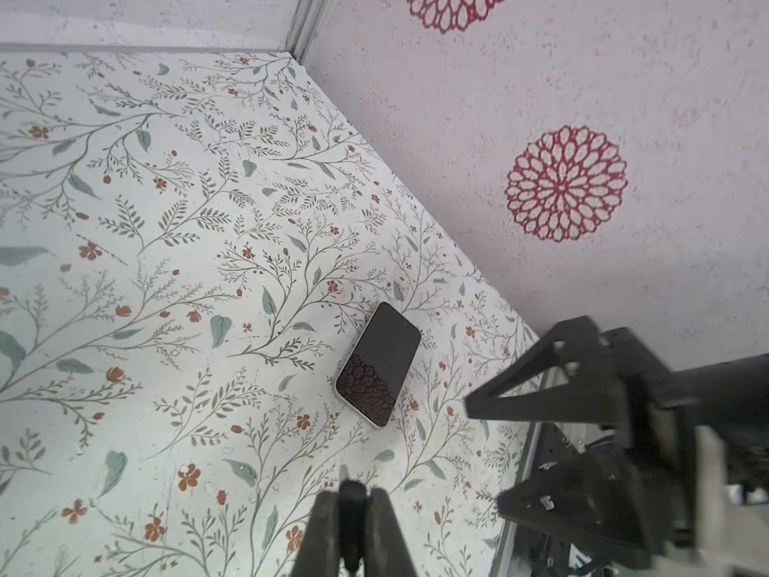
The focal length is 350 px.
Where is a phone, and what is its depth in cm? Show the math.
Pixel: (375, 371)
Edge pixels: (353, 348), (404, 377)
Size in pixels = √((404 - 353)² + (377 - 348)²) = 59 px
Real size ≈ 6.7 cm
Distance from the camera = focal length × real size / size in pixels = 350 × 6.7 / 59 = 39.7 cm
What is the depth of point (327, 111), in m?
0.589
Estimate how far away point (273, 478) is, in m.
0.287
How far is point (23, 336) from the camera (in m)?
0.248
